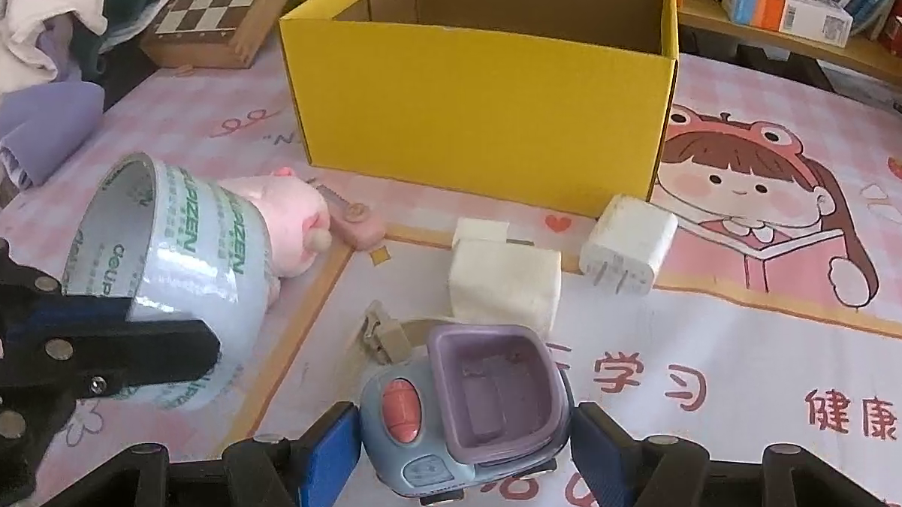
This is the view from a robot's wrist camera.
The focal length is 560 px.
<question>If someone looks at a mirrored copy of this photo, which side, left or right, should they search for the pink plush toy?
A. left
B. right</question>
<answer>B</answer>
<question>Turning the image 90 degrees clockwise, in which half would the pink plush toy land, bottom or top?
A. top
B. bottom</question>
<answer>A</answer>
